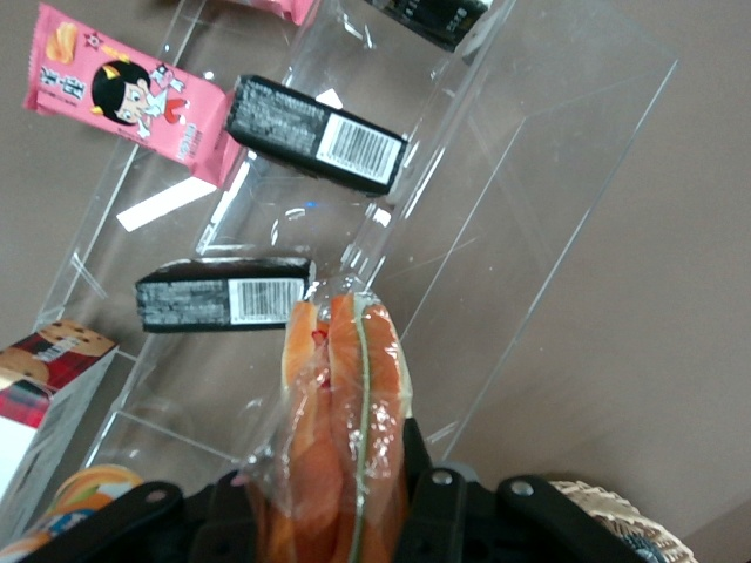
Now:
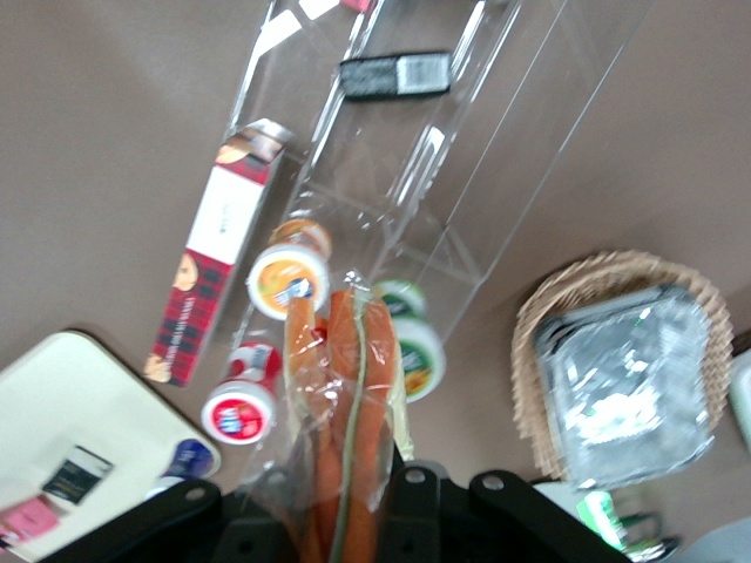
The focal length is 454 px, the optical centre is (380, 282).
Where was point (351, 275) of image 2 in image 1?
hidden
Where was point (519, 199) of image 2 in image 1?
[437, 411]
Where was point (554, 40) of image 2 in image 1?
[473, 231]
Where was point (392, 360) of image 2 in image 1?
moved
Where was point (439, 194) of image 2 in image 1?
hidden
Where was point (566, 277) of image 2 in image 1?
hidden
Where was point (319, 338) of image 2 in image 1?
moved
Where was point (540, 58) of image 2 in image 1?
[457, 249]
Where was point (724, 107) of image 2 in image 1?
[668, 312]
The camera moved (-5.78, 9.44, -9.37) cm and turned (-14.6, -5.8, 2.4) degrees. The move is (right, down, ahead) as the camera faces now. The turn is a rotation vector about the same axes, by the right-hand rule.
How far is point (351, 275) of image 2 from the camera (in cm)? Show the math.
In image 1: hidden, so can't triangulate
Depth ≈ 50.5 cm
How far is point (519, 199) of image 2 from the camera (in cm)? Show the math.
In image 1: (437, 411)
Lens distortion: small
Without the rotation = (437, 411) rotated by (14.6, 5.8, -2.4) degrees = (484, 290)
Shift in y = 290 − 199 = 91 px
Pixels from centre = 290 − 282 = 8 px
Depth = (focal length × move down − pixels from centre × move ahead) ÷ shift = (454 × 9.44 − 8 × (-9.37)) ÷ 91 = (4285.76 − (-74.96)) ÷ 91 = 4360.72 ÷ 91 = 47.9 cm
